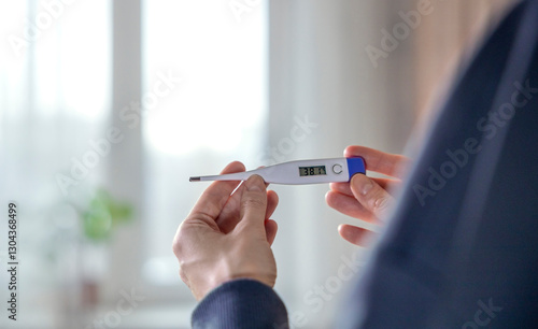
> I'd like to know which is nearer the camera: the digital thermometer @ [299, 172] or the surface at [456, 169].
the surface at [456, 169]
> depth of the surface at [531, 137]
roughly 27.6 centimeters
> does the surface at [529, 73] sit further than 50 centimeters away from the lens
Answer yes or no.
no
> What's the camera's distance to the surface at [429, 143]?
roughly 27.6 centimeters
